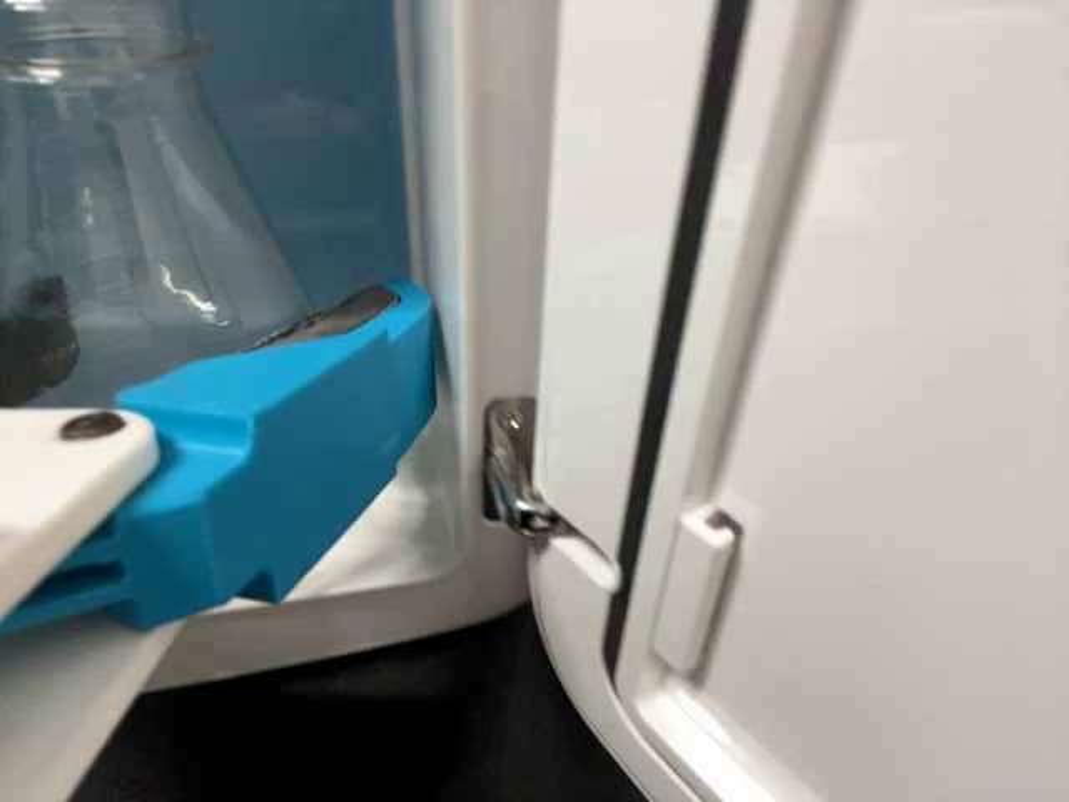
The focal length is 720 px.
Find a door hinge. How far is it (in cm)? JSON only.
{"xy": [518, 505], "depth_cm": 15.2}
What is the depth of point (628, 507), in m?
0.129
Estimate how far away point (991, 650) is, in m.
0.088
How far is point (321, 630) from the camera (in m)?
0.180
